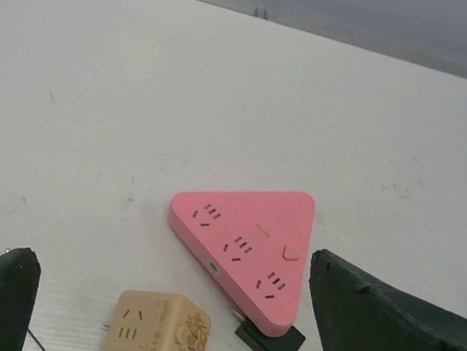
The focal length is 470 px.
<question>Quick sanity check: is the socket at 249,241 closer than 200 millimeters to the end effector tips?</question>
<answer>No.</answer>
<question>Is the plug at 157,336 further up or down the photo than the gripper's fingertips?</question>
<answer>Down.</answer>
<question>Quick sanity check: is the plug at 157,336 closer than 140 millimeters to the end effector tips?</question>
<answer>No.</answer>
